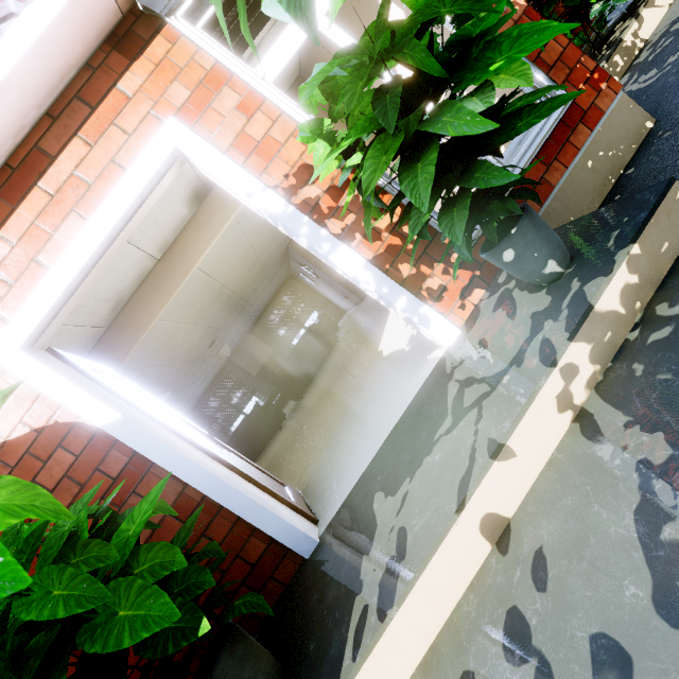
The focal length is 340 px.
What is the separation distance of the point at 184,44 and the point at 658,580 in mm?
3211

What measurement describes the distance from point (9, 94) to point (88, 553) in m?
2.30

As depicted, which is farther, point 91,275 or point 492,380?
point 91,275

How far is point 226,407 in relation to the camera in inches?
540

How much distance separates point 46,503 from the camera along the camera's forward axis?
0.84 m

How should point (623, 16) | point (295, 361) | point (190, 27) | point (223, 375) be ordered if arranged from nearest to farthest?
1. point (190, 27)
2. point (623, 16)
3. point (295, 361)
4. point (223, 375)

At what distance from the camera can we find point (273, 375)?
1352cm

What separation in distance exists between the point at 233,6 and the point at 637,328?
118 inches

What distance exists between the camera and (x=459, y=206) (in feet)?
4.17

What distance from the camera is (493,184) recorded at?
1.12 meters

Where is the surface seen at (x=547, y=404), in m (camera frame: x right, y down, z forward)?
(0.79, 0.25, 1.29)

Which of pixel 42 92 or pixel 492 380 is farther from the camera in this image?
pixel 42 92

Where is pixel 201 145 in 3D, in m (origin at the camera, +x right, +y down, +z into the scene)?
(-0.84, -1.18, 2.06)

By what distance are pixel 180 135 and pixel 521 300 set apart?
219 cm

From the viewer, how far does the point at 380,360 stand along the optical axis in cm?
370

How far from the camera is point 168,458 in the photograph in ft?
6.68

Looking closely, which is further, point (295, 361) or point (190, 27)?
point (295, 361)

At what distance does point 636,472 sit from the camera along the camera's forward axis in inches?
39.1

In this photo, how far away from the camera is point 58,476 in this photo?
201 centimetres

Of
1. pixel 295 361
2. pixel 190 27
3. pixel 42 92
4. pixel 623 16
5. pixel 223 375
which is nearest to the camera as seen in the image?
pixel 42 92

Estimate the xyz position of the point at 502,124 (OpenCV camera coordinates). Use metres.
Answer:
(0.61, -0.81, 1.28)

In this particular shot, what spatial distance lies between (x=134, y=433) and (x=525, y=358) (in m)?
2.14

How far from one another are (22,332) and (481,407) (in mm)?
2513
